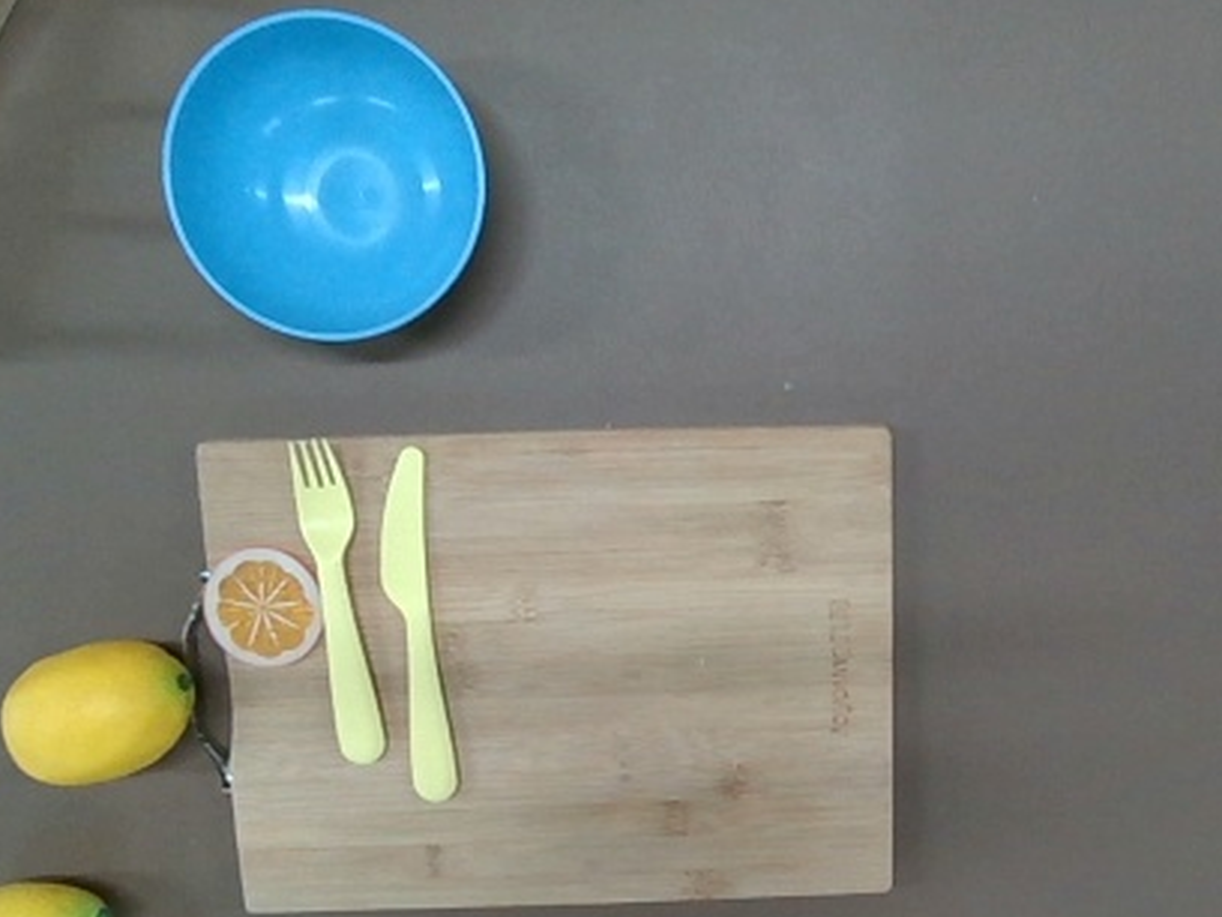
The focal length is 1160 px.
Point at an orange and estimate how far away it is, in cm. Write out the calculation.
Position in the image: (259, 597)
Endpoints: (263, 549), (263, 663)
Span in the image = 663 - 549 = 114 px
Real span ≈ 5.5 cm
Distance = focal length * real span / span in the image = 1160 * 5.5 / 114 = 56.0 cm
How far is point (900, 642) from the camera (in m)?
0.586
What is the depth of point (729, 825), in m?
0.585
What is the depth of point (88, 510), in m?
0.559
